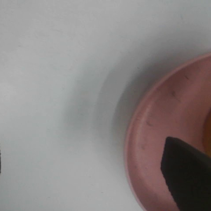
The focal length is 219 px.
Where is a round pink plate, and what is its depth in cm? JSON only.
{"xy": [160, 132], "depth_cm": 22.7}
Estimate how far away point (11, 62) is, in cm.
21.3
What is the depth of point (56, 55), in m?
0.214
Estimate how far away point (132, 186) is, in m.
0.222
